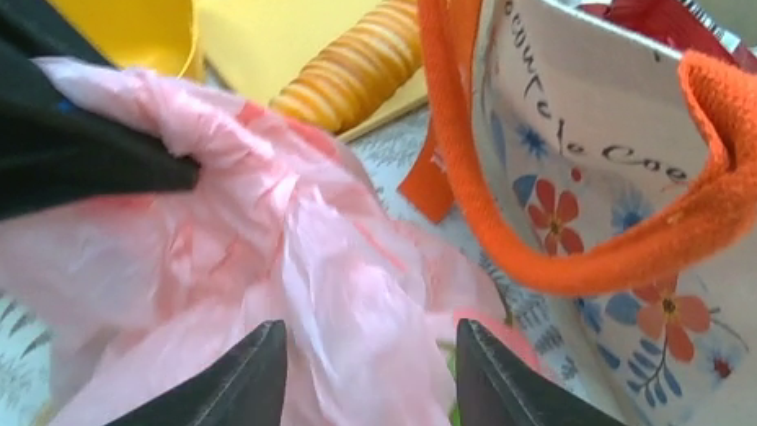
Were the photo reflected across its vertical midline, where would the pink bag at pixel column 144, row 283 end up, right or left? Answer in JSON.
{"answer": "right"}
If you had to point to where the pink bag at pixel column 144, row 283 isn't, would you point left or right of centre? Answer in JSON.
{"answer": "right"}
